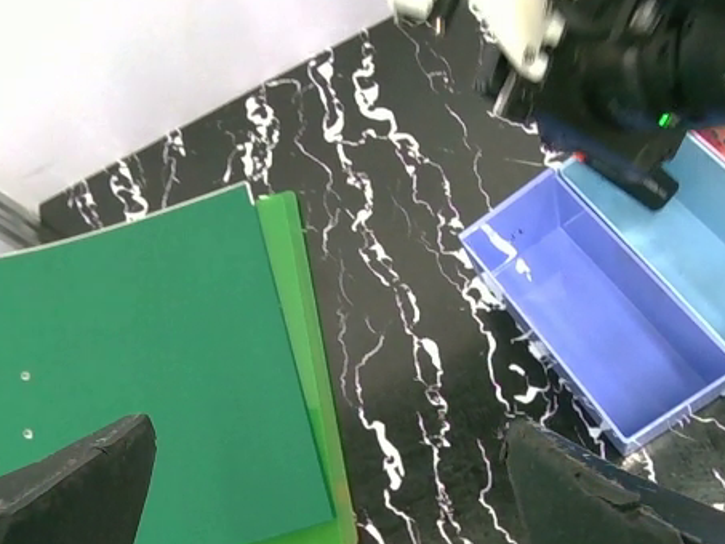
The blue bin at (x=636, y=359) or the green binder at (x=152, y=316) — which is the hand nearer to? -> the blue bin
